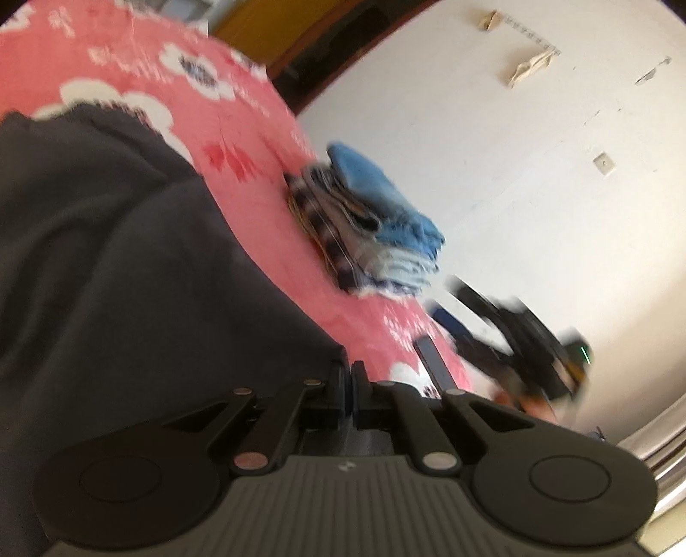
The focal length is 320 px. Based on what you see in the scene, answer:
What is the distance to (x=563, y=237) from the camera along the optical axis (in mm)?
1093

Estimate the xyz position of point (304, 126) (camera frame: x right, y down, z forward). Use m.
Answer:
(-0.258, -1.051, 1.792)

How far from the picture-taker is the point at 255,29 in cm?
153.5

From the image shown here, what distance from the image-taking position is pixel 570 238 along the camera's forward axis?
1.08 m

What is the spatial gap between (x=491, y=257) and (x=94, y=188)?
1356 millimetres

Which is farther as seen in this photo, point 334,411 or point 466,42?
point 466,42

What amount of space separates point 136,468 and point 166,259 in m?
0.20

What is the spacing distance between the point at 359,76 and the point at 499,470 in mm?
2051

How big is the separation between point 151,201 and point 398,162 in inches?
56.76

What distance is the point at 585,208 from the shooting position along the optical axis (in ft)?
3.38

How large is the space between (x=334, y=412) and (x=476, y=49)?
6.161ft

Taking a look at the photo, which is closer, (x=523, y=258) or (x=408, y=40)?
(x=523, y=258)

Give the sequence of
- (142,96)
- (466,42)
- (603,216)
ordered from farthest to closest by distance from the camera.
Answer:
(466,42)
(603,216)
(142,96)

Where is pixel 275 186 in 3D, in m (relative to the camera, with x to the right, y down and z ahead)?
(-0.116, -0.178, 0.498)

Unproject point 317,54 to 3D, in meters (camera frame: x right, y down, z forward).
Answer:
(-0.266, -2.275, 2.401)

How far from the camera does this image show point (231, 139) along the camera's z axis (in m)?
0.47

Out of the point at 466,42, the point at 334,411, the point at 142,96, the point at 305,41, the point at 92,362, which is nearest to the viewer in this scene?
the point at 334,411

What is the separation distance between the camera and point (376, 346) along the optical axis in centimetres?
42.5

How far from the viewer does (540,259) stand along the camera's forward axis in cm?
114.8

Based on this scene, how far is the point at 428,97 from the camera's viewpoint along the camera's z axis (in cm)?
138.1

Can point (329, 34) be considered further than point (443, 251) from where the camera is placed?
Yes

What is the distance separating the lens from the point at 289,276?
0.38m

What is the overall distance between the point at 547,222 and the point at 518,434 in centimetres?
137.3
